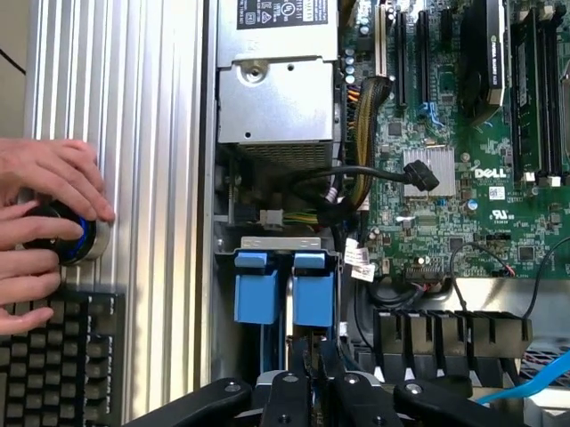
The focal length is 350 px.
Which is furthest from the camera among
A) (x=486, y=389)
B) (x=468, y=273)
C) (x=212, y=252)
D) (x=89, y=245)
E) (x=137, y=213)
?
(x=137, y=213)

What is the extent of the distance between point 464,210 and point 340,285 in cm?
18.6

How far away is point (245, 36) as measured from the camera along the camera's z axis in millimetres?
193

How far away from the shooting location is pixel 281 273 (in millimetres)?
204

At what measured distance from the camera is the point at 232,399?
8.9 cm

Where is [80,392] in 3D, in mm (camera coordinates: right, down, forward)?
(-194, 167, 330)

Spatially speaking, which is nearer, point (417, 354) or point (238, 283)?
point (238, 283)

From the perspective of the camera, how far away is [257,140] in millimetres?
190

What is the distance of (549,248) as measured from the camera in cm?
30.3

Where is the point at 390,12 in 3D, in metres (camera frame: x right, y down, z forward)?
(0.099, -0.192, 0.325)

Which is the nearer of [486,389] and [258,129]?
[258,129]

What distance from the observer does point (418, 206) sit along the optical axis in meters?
0.32

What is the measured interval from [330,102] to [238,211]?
0.08 m

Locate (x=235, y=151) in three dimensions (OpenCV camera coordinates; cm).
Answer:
(-2.9, -3.9, 20.8)

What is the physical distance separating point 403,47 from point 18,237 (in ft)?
1.25

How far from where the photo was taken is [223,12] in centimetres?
19.4

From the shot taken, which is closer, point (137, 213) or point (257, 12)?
point (257, 12)

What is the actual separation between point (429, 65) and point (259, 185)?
0.684 feet

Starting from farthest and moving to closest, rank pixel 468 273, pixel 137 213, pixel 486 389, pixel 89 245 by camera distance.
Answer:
pixel 137 213 > pixel 89 245 > pixel 468 273 > pixel 486 389

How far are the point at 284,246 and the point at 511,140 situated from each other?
0.25 meters

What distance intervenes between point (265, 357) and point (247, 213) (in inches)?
3.51

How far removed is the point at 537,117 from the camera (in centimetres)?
28.1

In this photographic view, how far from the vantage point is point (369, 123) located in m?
0.25
